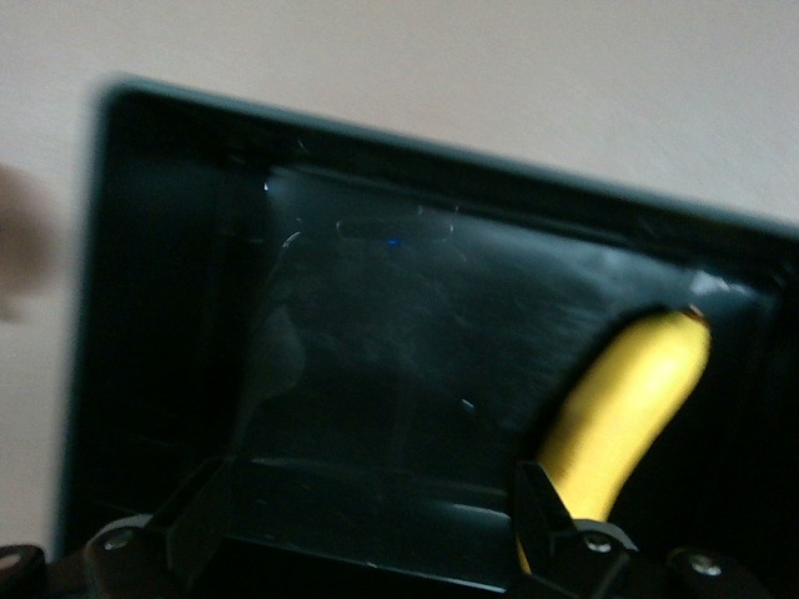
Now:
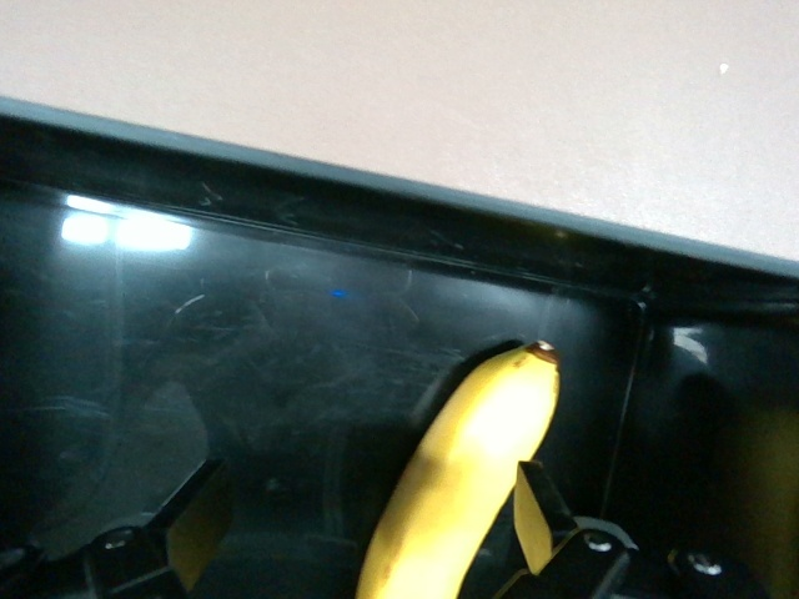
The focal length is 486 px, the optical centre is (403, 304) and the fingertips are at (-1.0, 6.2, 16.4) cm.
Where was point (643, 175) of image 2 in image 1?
[794, 168]
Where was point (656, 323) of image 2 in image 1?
[792, 298]
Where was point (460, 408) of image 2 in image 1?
[623, 355]
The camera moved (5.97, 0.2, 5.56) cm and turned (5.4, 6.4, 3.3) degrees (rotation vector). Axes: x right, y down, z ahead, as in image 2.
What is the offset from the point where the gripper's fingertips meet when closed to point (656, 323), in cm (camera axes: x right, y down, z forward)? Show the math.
Match in image 1: (792, 298)
Lens distortion: too large to triangulate
Depth by eye ≈ 20.8 cm
Right of the camera = (x - centre x) · depth / focal length = (656 - 403) · 20.8 / 486 = 10.8 cm
Down from the camera = (y - centre y) · depth / focal length = (323 - 304) · 20.8 / 486 = 0.8 cm
From the fingertips = (right, down, depth) - fingertips = (10.8, 0.8, 20.8) - (-1.0, 6.2, 16.4) = (11.8, -5.4, 4.4) cm
Between the fingers? no
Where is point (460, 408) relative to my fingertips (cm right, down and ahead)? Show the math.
Match in image 1: (623, 355)
Lens distortion: small
With the camera's turn undone = (623, 355) rotated by (-5.4, -6.4, -3.3) degrees = (567, 388)
Shift in x = 567 - 460 = 107 px
Pixels from centre = 567 - 403 = 164 px
Depth = (focal length · move right - pixels from centre · move ahead) / shift = (486 · 5.97 - 164 · 5.56) / 107 = (2901.42 - 911.84) / 107 = 1989.58 / 107 = 18.6 cm
Right of the camera = (x - centre x) · depth / focal length = (460 - 403) · 18.6 / 486 = 2.2 cm
Down from the camera = (y - centre y) · depth / focal length = (408 - 304) · 18.6 / 486 = 4.0 cm
From the fingertips = (right, down, depth) - fingertips = (2.2, 4.0, 18.6) - (-1.0, 6.2, 16.4) = (3.2, -2.2, 2.2) cm
Between the fingers? no
